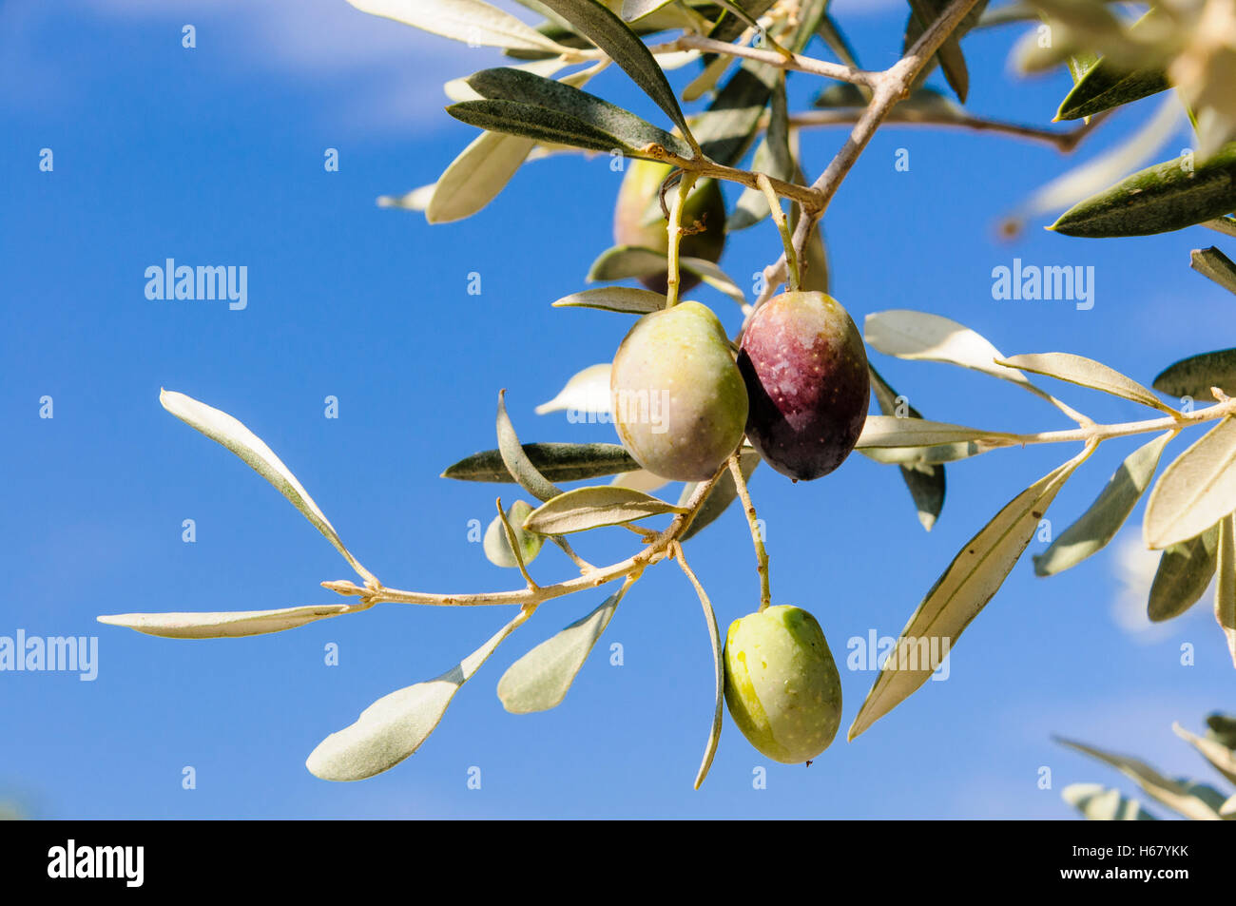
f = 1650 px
Seen from the camera, the small unripe olive at column 804, row 383 lies at a depth of 18.8 centimeters.
The distance from the camera to the olive leaf at column 962, row 595 is 21.9 centimeters.
Along the camera's viewing axis, the olive stem attachment at column 754, row 530 is 21.4 centimeters out.
Pixel column 670, row 349 is at a depth of 18.6 centimeters.
Of the pair pixel column 769, row 736 and pixel column 1221, row 65, the one farther out is pixel column 769, row 736.
The segment joining the olive stem attachment at column 754, row 530 and the olive leaf at column 962, row 595 has a length of 3.0 centimeters.
